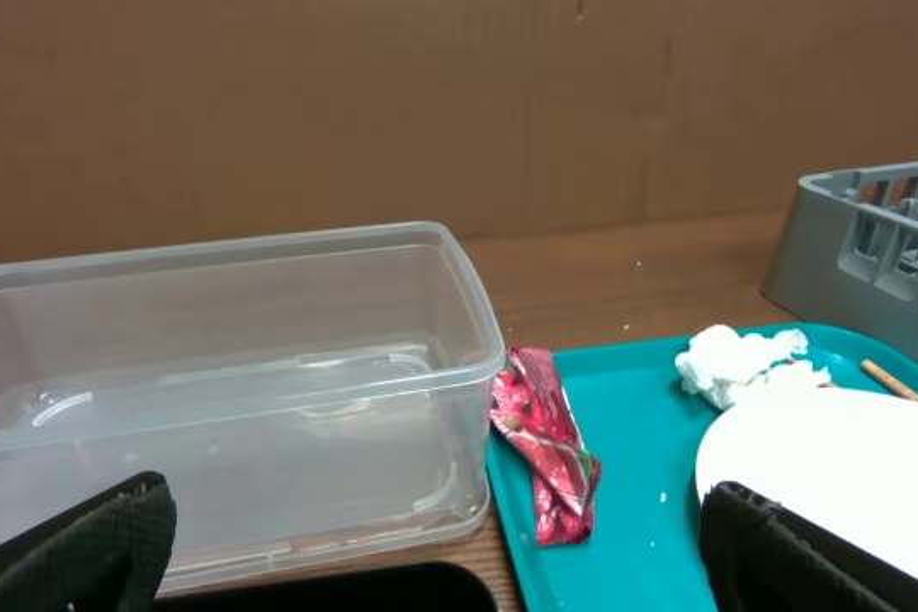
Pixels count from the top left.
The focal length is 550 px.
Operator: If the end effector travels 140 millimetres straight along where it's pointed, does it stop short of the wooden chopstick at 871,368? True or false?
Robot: true
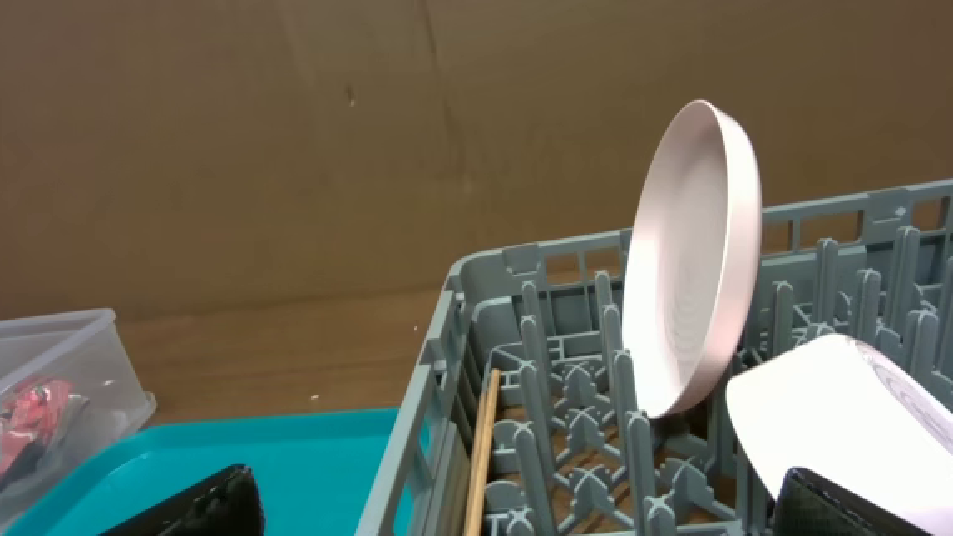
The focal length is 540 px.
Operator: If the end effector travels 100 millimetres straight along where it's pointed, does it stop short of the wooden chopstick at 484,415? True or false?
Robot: true
